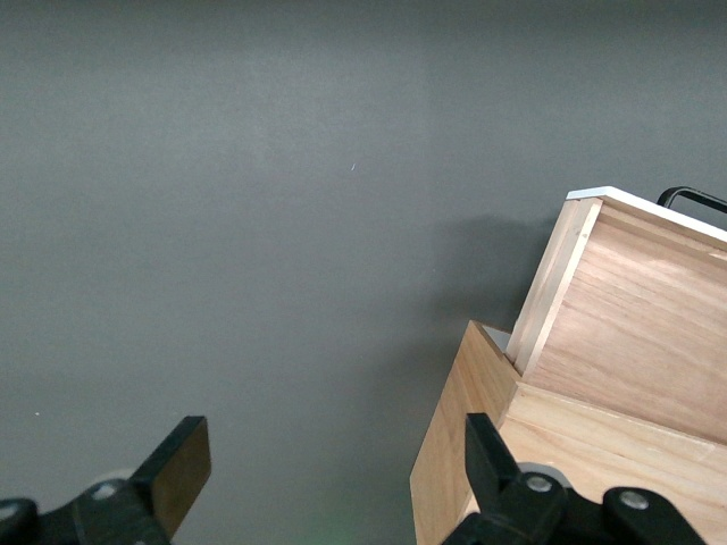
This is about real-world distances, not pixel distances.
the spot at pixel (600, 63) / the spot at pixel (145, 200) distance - 59.7 cm
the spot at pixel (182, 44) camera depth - 53.6 cm
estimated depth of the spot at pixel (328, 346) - 61.1 cm
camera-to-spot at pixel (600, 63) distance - 52.8 cm
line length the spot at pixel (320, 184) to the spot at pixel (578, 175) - 32.8 cm
